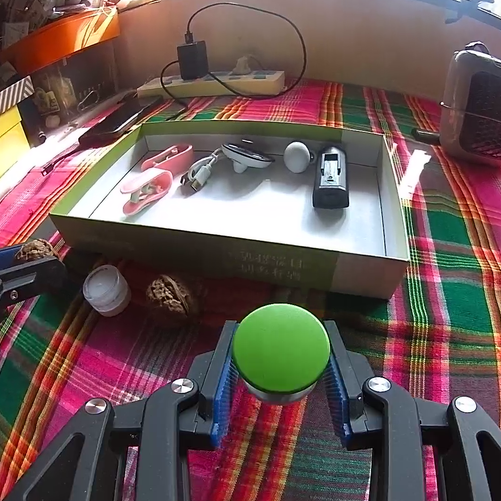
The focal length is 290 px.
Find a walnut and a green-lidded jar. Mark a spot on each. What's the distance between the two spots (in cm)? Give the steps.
Walnut: pixel (171, 301), depth: about 13.8 cm
Green-lidded jar: pixel (279, 346), depth: about 9.5 cm
Difference across the image: about 5.4 cm
Depth difference = 13.8 - 9.5 = 4.3 cm
Distance = sqrt(difference across the image^2 + depth difference^2) = sqrt(5.4^2 + 4.3^2) = 6.9 cm
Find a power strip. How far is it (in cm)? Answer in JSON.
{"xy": [258, 82], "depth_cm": 38.7}
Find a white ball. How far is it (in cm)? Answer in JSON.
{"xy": [295, 155], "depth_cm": 23.0}
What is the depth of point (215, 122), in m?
0.249
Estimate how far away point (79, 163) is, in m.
0.287
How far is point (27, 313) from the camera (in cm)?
15.3
